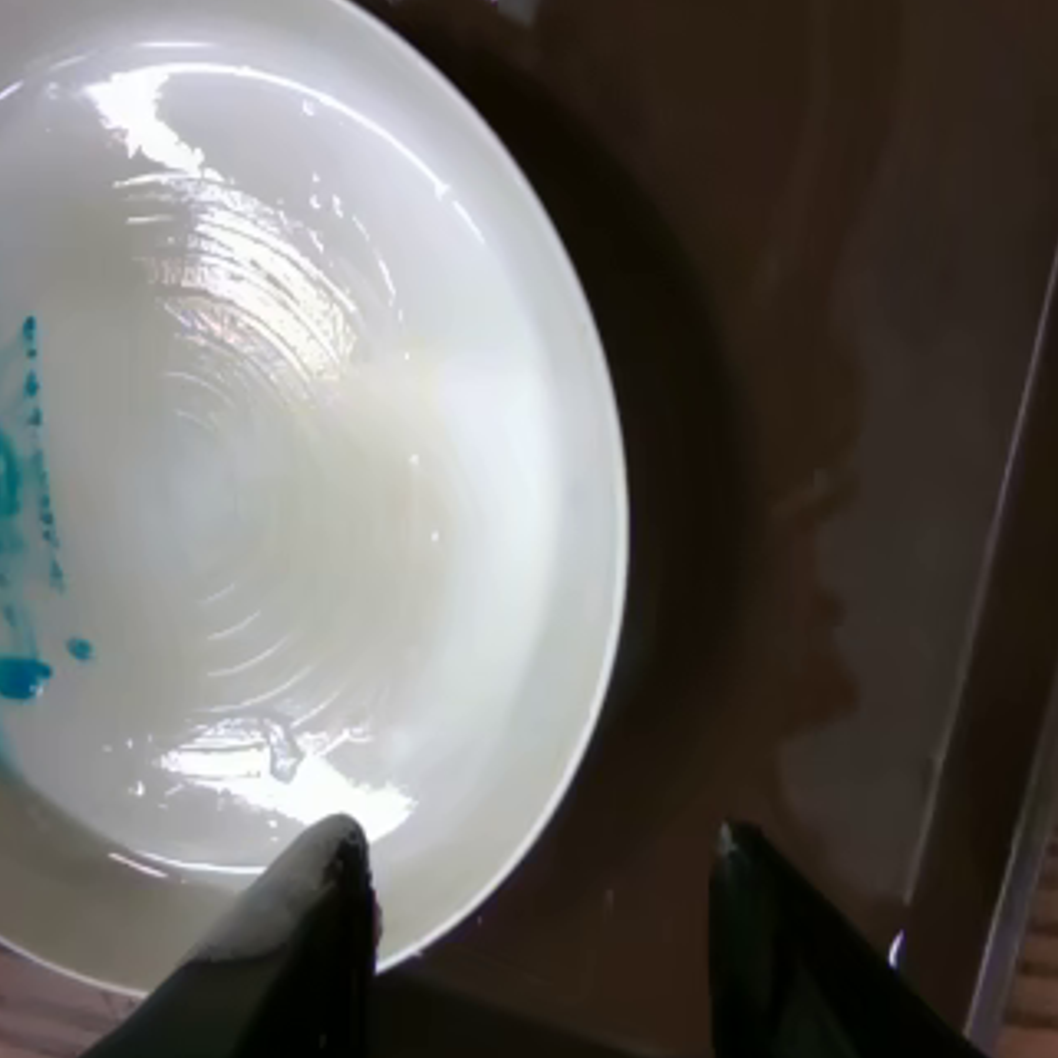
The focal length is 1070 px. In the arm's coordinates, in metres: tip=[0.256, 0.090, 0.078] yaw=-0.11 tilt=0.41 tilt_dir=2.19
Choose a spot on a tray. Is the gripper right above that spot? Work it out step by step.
Tray: pixel (855, 100)
Where the gripper would land: (686, 623)
Gap right in the image ≈ 0.023 m
Gap up in the image ≈ 0.082 m
Image right, in the arm's axes = (cos(yaw), sin(yaw)) = (cos(-0.11), sin(-0.11)) = (0.994, -0.110)
Image up, in the arm's axes = (-sin(yaw), cos(yaw)) = (0.110, 0.994)
Move = gap right × image right + gap up × image up = 0.023 × (0.994, -0.110) + 0.082 × (0.110, 0.994) = (0.032, 0.079) m
New position = tip + move = (0.256, 0.090) + (0.032, 0.079) = (0.288, 0.169) m
Length of the move = √(0.032² + 0.079²) = 0.085 m
Lined up (within 0.02 m)? 0.085 ≥ 0.02, so no
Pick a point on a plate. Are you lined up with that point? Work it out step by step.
Plate: pixel (173, 449)
Where the gripper would land: (686, 623)
Gap right in the image ≈ -0.096 m
Gap up in the image ≈ 0.026 m
Image right, in the arm's axes = (cos(yaw), sin(yaw)) = (cos(-0.11), sin(-0.11)) = (0.994, -0.110)
Image up, in the arm's axes = (-sin(yaw), cos(yaw)) = (0.110, 0.994)
Move = gap right × image right + gap up × image up = -0.096 × (0.994, -0.110) + 0.026 × (0.110, 0.994) = (-0.093, 0.036) m
New position = tip + move = (0.256, 0.090) + (-0.093, 0.036) = (0.163, 0.126) m
Length of the move = √((-0.093)² + 0.036²) = 0.100 m
Lined up (within 0.02 m)? 0.100 ≥ 0.02, so no
